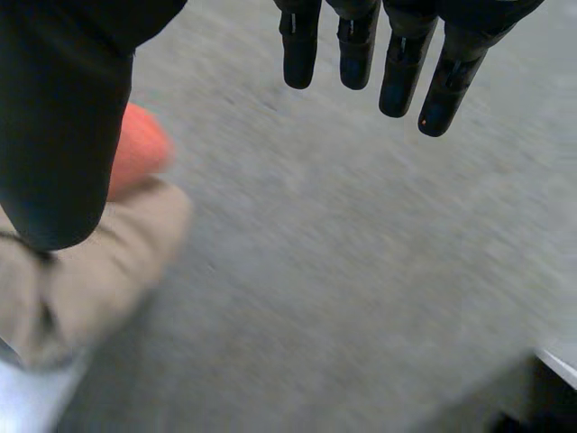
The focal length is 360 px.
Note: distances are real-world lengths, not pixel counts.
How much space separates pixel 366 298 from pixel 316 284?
125 mm

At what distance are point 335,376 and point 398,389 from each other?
0.184m

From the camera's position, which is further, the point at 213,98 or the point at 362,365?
the point at 362,365

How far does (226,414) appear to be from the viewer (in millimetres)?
875

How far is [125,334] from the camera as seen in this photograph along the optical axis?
765 mm

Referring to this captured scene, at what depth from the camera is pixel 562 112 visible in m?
0.722

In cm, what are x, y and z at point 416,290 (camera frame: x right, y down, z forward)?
(30.3, 18.0, 82.2)

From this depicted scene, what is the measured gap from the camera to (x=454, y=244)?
795 mm

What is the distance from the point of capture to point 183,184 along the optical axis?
2.202 feet

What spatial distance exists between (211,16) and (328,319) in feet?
2.153

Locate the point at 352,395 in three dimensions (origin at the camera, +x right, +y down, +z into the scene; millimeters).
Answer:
(171, 467, 905)

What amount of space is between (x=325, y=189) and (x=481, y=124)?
1.124 ft

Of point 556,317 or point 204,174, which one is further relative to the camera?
point 556,317

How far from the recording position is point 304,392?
2.894 ft

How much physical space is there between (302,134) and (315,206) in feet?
0.477

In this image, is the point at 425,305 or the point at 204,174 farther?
the point at 425,305

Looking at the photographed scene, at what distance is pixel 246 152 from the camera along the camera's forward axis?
0.668m

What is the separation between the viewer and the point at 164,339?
78.1 cm

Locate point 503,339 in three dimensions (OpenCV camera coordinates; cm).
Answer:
(56.3, 32.6, 90.9)

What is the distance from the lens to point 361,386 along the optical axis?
35.40 inches

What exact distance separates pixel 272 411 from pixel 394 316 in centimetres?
39.1
